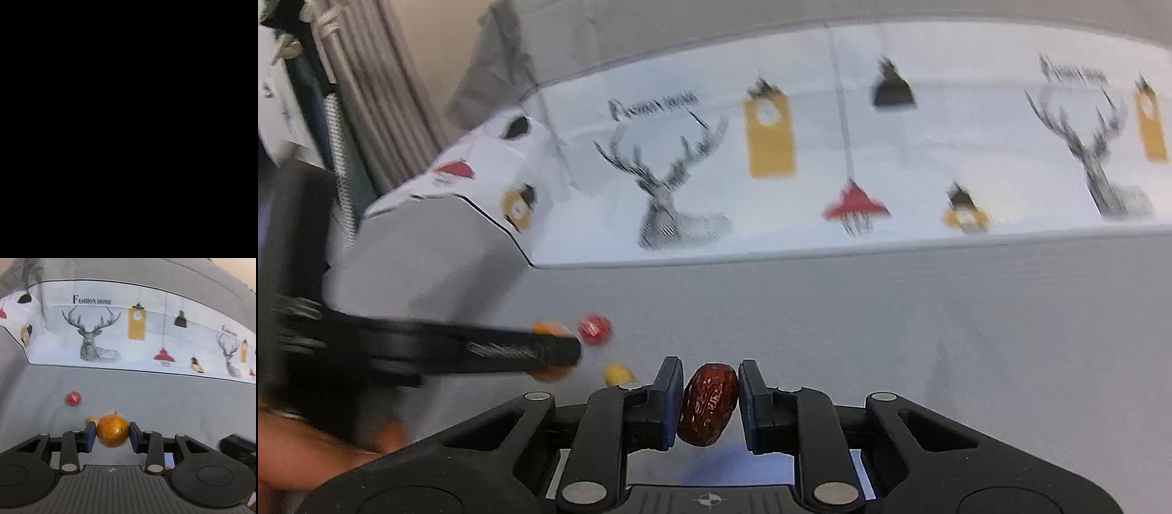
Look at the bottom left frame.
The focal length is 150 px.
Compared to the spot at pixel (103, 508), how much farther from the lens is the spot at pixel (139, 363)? 41.1cm
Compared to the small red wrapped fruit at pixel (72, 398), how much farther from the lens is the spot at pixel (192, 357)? 22.9cm
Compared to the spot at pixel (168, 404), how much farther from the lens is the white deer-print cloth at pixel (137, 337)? 10.2cm
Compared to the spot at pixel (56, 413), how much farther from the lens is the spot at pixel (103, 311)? 15.1cm
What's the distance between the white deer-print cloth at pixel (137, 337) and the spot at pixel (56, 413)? 34.5cm
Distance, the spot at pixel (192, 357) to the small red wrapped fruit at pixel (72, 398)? 45.2cm
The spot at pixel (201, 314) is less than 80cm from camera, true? Yes
